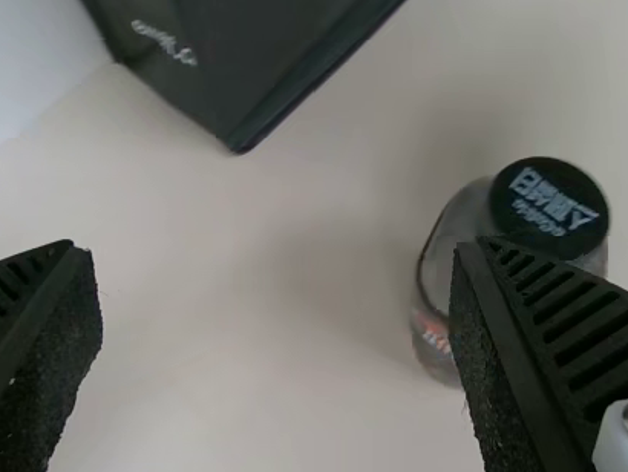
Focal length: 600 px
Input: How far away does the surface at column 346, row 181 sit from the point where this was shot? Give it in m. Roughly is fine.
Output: About 0.38 m.
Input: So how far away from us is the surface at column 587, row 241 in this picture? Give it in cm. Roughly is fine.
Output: About 18 cm.
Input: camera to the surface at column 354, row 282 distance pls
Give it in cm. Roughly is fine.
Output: About 35 cm.
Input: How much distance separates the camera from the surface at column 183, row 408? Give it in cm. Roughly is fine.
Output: About 33 cm.
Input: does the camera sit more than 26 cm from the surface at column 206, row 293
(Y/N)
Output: Y.
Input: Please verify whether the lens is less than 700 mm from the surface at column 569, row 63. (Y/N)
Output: Y.
